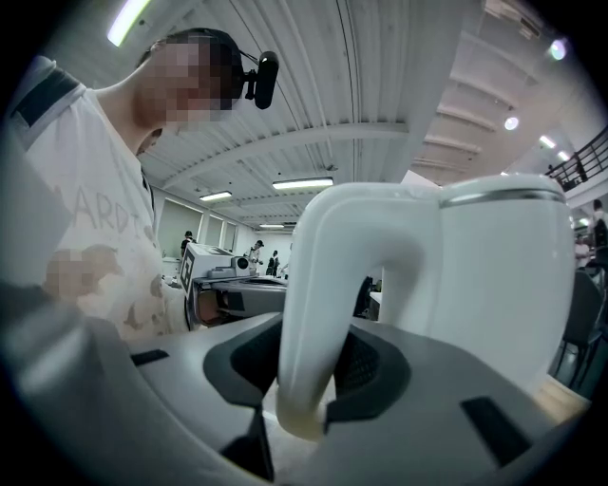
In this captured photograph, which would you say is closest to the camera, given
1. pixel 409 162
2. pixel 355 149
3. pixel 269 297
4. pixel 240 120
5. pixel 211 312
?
pixel 269 297

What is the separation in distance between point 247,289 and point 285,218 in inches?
190.66

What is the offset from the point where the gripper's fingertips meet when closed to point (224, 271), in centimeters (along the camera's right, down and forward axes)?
(-10.4, -1.2, 7.2)

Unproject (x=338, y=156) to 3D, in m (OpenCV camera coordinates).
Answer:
(0.536, -1.408, 2.124)

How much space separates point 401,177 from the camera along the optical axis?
203.5 centimetres

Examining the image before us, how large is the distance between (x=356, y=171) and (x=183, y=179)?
3693 millimetres

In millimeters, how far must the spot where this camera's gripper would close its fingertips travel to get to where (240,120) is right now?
2291

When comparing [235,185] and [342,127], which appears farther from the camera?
[235,185]

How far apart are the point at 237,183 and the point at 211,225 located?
2.019 m

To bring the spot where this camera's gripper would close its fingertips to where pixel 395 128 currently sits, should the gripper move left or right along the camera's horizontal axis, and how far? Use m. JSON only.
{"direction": "right", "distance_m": 1.078}

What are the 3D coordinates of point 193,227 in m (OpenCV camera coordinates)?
(-3.661, -0.473, 3.966)

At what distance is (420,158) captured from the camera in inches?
182.19

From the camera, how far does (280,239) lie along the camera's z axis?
16.879 ft

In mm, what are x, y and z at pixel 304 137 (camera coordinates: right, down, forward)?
(-19, -1355, 1617)

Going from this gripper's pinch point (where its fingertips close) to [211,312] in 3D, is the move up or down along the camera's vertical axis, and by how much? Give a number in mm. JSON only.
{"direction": "down", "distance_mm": 38}

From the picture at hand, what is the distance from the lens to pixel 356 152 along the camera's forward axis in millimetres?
1980

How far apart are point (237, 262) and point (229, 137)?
2450 millimetres

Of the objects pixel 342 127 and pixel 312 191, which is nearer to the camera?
pixel 342 127

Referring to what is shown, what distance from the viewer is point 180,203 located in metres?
3.498

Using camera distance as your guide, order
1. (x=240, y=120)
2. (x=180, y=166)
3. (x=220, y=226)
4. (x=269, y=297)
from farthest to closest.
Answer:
(x=220, y=226), (x=180, y=166), (x=240, y=120), (x=269, y=297)

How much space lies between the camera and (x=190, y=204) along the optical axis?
12.301ft

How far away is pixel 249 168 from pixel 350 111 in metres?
2.070

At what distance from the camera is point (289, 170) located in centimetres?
261.5

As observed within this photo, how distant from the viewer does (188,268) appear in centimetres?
16.3

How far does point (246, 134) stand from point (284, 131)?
1.858 ft

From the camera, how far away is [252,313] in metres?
0.127

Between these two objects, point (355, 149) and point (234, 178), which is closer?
point (355, 149)
